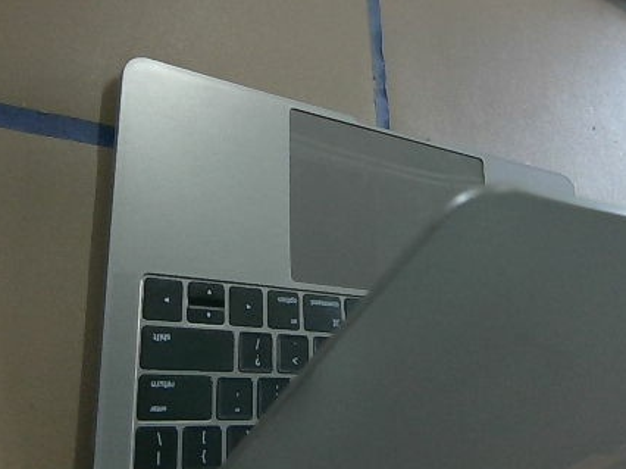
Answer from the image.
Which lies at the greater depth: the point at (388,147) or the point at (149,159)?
Between the point at (388,147) and the point at (149,159), the object deeper in the scene is the point at (388,147).

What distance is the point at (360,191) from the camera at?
Judging by eye, the point at (360,191) is 346 mm from the camera.

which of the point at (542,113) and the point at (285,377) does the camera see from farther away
Between the point at (542,113) and the point at (285,377), the greater distance from the camera belongs to the point at (542,113).

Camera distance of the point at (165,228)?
The distance from the camera to the point at (165,228) comes out to 277 mm.

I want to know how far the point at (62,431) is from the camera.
Along the camera's viewing axis, the point at (62,431) is 246 mm out.

